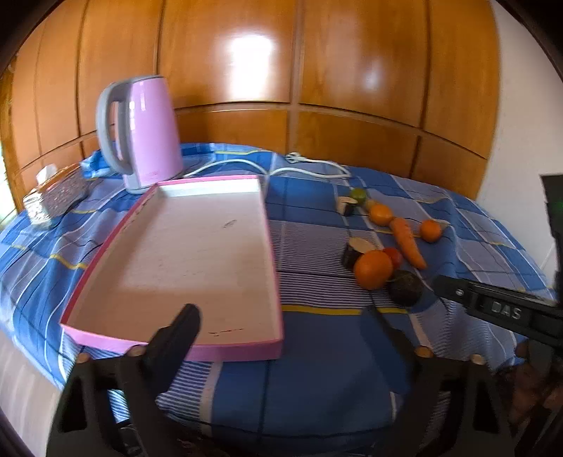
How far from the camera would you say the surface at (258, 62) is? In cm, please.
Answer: 40.2 cm.
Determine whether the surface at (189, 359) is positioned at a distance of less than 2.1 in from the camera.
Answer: No.
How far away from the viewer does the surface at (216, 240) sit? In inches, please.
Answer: 9.9 in.
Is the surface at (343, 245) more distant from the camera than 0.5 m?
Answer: No.
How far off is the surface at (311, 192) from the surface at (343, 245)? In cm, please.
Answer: 15.3 cm.
